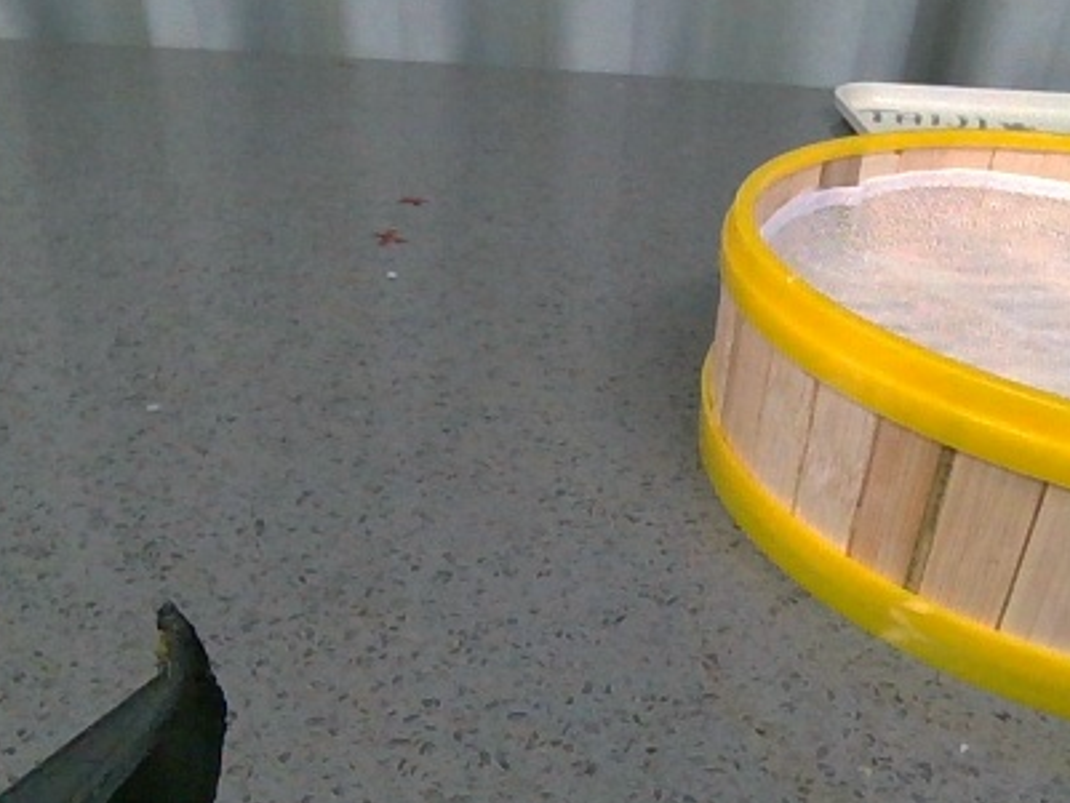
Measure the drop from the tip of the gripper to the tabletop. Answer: The drop is 84 mm.
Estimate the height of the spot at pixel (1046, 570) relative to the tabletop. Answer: It's 33 mm up.
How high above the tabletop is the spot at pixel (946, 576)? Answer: It's 22 mm up.
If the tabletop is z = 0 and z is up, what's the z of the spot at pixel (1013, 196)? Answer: Its height is 48 mm.
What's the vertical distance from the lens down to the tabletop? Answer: It's 155 mm up.
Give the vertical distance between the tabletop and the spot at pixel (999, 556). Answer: It's 32 mm up.
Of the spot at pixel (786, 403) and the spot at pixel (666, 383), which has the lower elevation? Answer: The spot at pixel (666, 383) is lower.
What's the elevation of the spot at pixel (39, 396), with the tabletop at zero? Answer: Its height is 0 mm.
